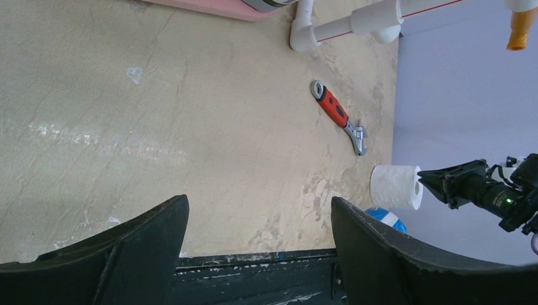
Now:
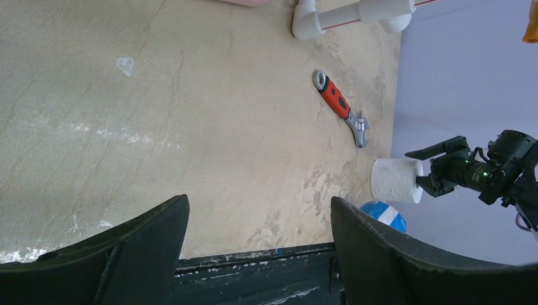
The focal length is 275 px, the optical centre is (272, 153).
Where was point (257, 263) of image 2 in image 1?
[258, 265]
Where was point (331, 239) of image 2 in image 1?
[332, 244]
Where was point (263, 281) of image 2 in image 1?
[264, 283]
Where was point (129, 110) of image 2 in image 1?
[137, 114]
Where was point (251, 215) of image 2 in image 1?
[252, 218]
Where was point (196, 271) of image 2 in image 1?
[199, 270]
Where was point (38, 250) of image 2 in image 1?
[52, 242]
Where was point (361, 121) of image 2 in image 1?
[360, 130]
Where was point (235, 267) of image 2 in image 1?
[236, 267]
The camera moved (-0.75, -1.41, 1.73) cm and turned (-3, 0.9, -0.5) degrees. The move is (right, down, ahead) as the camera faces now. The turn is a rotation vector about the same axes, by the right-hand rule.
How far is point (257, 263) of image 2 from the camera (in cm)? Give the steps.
Same point in image 1: (258, 265)
Lens distortion: small
With the camera's turn undone = (258, 265) rotated by (3, -0.9, 0.5) degrees = (253, 249)
Disparity in y = 249 - 263 = -14 px
Pixels from centre = 249 - 153 = 96 px
Depth = (focal length * move down - pixels from centre * move ahead) / disparity = (275 * (-1.41) - 96 * 1.73) / (-14) = (-387.75 - 166.08) / (-14) = -553.83 / (-14) = 39.6 cm
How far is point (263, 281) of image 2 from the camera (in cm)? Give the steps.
Same point in image 1: (264, 283)
Lens distortion: small
With the camera's turn undone = (264, 283) rotated by (3, -0.9, 0.5) degrees = (259, 266)
Disparity in y = 266 - 281 = -15 px
Pixels from centre = 266 - 153 = 113 px
Depth = (focal length * move down - pixels from centre * move ahead) / disparity = (275 * (-1.41) - 113 * 1.73) / (-15) = (-387.75 - 195.49) / (-15) = -583.24 / (-15) = 38.9 cm
